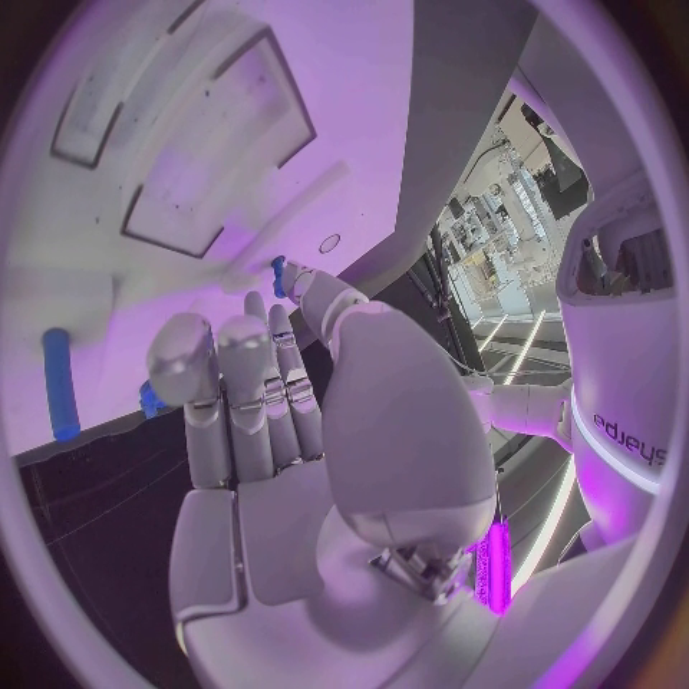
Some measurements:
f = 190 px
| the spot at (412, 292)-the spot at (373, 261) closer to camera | the spot at (373, 261) |
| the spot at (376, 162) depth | 4.5 inches |
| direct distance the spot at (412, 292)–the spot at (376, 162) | 23.9 inches |
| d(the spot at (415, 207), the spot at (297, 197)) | 7.3 inches |
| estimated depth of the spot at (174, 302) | 4.1 inches |
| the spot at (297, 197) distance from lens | 4.1 inches |
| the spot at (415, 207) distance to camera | 8.6 inches |
